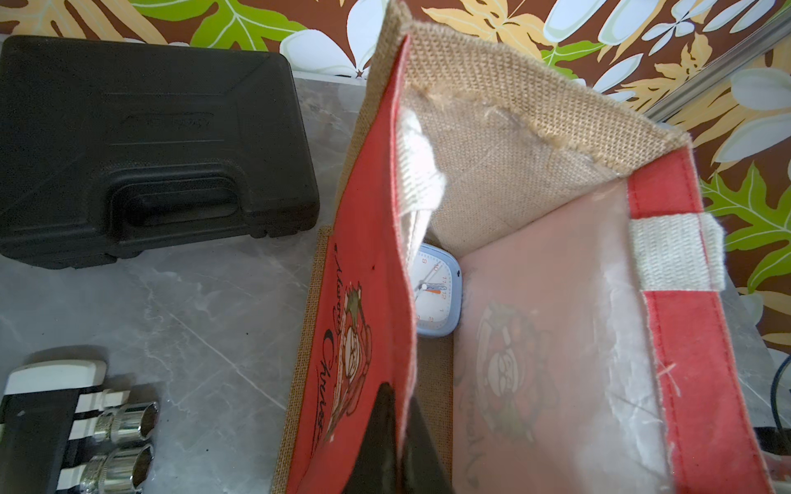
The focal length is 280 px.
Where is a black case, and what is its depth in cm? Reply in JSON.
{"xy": [150, 141], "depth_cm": 23.6}
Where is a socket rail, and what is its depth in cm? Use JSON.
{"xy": [125, 423], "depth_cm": 20.8}
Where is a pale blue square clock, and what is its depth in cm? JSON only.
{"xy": [436, 299], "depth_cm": 30.1}
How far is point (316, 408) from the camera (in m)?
0.21
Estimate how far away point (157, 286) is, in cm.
25.9
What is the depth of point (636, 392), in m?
0.15
